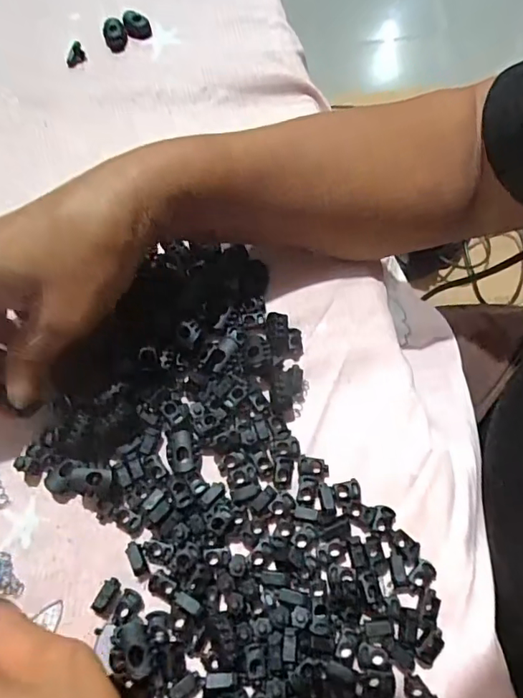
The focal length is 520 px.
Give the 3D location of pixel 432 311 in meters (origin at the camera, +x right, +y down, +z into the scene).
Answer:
(0.134, -0.030, 0.407)

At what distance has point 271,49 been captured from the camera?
39.1 centimetres

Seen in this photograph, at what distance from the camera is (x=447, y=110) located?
29.4cm

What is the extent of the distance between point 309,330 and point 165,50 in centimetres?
25.8

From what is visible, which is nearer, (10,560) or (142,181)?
(142,181)

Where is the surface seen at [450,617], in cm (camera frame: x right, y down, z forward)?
(8.9, 12.5, 24.2)

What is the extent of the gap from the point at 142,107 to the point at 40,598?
31.7 cm

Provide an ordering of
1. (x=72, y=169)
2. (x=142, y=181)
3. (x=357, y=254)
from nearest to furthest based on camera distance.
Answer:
(x=142, y=181), (x=357, y=254), (x=72, y=169)

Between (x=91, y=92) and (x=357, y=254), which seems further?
(x=91, y=92)

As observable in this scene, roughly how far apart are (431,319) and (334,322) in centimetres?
12.7

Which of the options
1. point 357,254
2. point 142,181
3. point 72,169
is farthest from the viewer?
point 72,169

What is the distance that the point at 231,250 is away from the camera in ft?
1.002

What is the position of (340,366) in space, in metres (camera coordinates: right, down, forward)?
(0.045, 0.010, 0.293)

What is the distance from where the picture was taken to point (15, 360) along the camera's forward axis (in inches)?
9.81

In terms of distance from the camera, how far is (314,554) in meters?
0.255

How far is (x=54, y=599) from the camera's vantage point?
0.251 metres

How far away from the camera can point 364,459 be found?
0.273 m

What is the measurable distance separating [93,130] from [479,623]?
380mm

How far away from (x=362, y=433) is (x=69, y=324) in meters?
0.159

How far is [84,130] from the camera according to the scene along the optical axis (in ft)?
1.205

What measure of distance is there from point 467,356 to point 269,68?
252 mm

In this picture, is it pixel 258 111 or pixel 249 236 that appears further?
pixel 258 111

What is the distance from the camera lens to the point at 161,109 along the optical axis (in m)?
0.371
